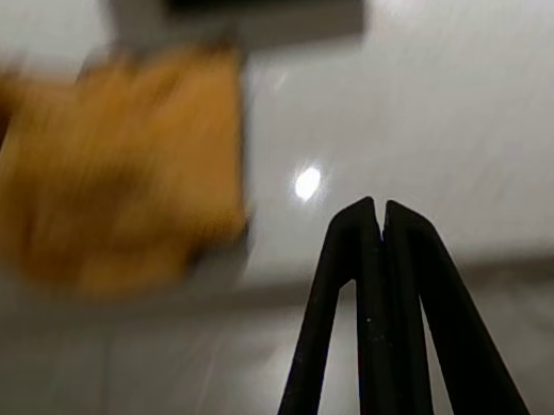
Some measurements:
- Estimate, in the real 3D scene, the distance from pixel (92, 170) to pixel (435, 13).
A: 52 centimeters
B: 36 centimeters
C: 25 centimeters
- C
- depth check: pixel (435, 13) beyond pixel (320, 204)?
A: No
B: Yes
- B
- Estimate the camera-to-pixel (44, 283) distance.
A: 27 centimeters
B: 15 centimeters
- A
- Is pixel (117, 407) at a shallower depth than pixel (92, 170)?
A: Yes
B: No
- B
